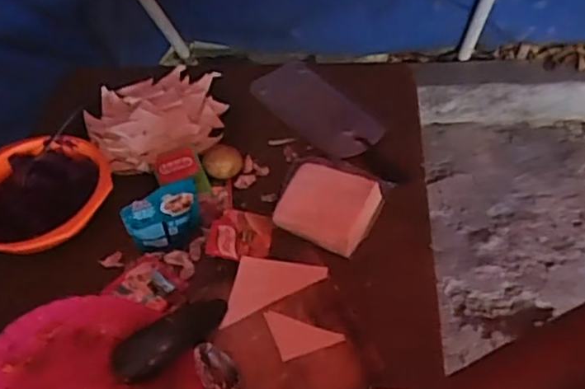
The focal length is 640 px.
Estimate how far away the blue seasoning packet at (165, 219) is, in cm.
78.7
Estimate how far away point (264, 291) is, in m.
0.760
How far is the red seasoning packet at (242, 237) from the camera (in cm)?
81.7
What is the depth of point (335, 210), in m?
0.821
